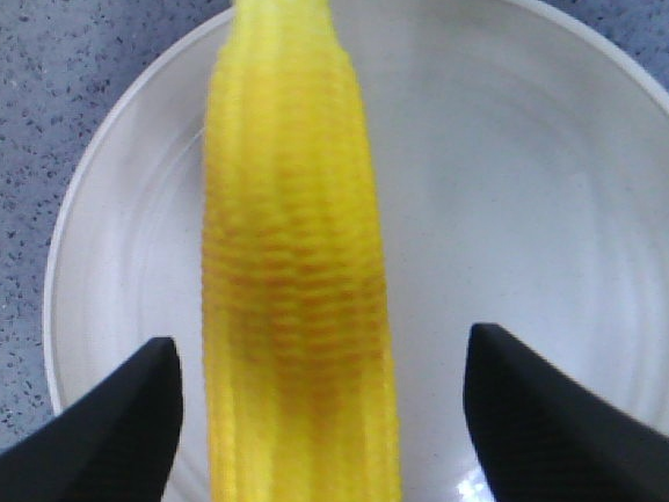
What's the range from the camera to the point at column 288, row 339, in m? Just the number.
0.113
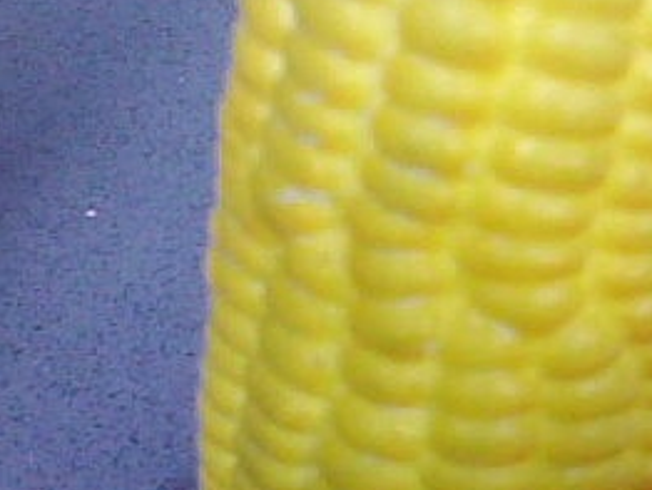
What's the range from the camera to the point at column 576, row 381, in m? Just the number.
0.085
